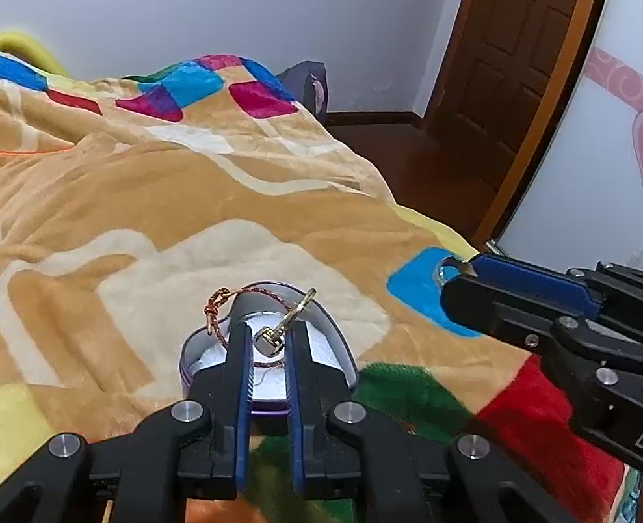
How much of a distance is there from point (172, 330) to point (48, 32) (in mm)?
1312

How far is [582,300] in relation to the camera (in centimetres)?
13.1

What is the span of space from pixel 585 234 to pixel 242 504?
1212mm

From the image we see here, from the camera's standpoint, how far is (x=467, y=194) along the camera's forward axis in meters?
1.83

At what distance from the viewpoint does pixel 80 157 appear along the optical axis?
1.137 ft

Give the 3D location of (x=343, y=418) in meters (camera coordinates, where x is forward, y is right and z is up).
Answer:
(0.079, 0.005, -0.033)

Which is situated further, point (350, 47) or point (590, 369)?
point (350, 47)

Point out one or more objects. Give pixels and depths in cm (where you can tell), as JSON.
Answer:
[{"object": "patterned orange fleece blanket", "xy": [75, 218], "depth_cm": 28.1}, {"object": "silver charm", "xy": [268, 346]}]

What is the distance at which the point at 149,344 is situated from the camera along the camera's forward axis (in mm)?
237

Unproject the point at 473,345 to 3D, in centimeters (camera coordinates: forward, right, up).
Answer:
(29.1, 11.9, -6.6)

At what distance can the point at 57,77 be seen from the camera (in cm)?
57.1

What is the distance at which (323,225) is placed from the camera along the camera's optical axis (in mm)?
375

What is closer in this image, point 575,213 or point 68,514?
point 68,514

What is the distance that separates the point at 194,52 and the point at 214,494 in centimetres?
156.2

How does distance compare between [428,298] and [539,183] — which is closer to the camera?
[428,298]

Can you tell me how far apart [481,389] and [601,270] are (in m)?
0.14

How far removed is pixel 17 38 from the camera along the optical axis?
33.65 inches

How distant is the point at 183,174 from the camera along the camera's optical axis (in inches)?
13.69
